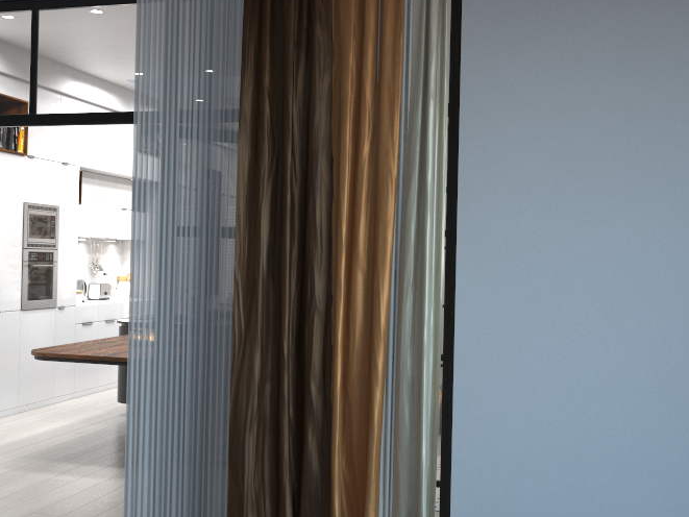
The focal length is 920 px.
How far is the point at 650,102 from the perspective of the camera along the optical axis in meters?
3.45

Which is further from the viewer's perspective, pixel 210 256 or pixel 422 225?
pixel 210 256

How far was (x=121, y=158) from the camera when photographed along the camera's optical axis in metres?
10.3

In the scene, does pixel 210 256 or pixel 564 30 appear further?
pixel 210 256

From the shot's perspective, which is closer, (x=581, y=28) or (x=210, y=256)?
(x=581, y=28)

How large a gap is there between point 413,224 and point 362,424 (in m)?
0.80

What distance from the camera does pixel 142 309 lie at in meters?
3.91

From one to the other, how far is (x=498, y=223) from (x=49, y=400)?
657 cm

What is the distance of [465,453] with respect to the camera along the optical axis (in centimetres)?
361

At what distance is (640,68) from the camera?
11.4 feet

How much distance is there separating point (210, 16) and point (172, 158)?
2.02ft

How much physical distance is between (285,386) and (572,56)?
1666mm

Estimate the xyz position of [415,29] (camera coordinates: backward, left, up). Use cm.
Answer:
(-361, -27, 89)

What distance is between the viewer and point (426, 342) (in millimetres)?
3507

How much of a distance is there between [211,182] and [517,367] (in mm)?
1437

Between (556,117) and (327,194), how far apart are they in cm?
92

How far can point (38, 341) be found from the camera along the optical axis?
872 cm

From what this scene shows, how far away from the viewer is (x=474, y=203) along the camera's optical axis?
3604mm

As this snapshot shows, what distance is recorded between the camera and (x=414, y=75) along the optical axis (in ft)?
11.8

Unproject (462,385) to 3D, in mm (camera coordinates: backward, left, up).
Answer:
(-3611, -455, -491)

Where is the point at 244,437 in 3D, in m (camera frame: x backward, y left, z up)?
(-3.60, 0.39, -0.70)
